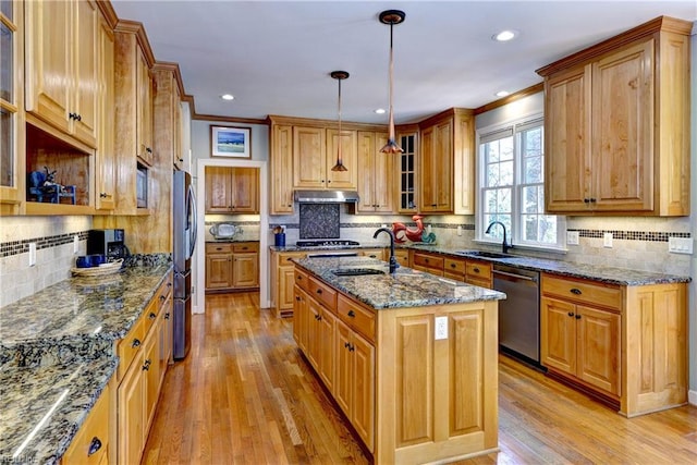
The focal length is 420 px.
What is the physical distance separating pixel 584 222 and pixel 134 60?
152 inches

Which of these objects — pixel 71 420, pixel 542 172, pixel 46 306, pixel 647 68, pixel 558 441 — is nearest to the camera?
pixel 71 420

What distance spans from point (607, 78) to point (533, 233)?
168 cm

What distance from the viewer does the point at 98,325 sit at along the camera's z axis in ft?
5.50

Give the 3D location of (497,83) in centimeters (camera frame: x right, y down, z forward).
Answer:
(147, -147, 414)

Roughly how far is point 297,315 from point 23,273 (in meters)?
2.19

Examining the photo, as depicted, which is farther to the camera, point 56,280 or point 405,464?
point 56,280

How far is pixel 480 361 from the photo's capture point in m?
2.27

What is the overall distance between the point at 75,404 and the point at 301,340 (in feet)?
8.89

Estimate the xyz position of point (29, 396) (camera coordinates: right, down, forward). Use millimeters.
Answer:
(-880, 454, 1158)

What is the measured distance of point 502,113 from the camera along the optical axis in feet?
15.5

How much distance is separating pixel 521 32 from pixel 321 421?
118 inches

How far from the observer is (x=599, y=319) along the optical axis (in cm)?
289

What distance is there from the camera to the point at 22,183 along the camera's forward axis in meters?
1.48

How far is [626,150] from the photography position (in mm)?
3010

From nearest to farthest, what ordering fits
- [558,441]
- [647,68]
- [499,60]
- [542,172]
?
[558,441]
[647,68]
[499,60]
[542,172]

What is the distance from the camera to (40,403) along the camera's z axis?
43.8 inches

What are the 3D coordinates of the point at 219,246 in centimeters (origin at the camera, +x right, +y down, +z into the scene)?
(-219, 24, 712)

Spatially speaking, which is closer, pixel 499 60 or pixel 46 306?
pixel 46 306

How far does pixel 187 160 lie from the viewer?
16.7ft

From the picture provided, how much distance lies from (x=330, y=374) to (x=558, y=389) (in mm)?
1745

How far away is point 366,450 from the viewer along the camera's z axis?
232 centimetres

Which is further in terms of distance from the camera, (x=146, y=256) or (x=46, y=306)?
(x=146, y=256)
